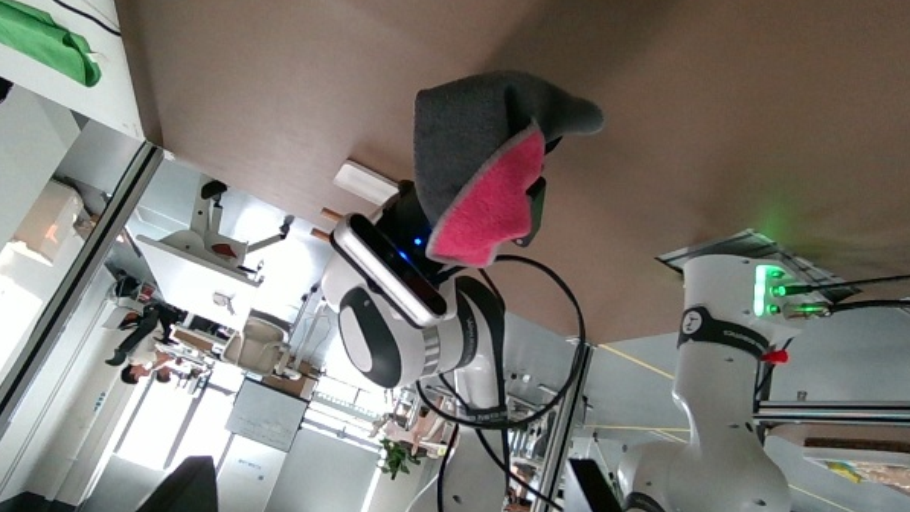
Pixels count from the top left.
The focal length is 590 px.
**Question:** my fingertips and the pink cloth at 487,214, less than 10 cm apart? Yes or no?
**Answer:** no

